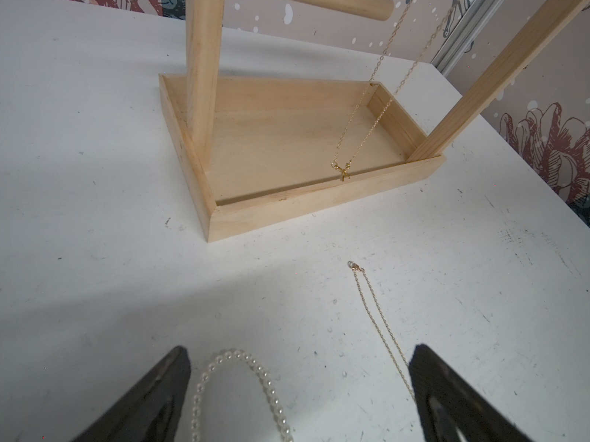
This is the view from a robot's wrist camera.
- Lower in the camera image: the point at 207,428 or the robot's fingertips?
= The point at 207,428
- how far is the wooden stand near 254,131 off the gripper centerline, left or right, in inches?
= left 2
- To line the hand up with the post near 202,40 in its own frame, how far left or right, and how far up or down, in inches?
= left 2; up 4
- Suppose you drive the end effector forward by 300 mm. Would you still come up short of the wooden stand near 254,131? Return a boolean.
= False
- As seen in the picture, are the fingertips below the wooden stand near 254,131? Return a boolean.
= True
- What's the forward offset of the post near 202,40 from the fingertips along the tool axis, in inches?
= 4
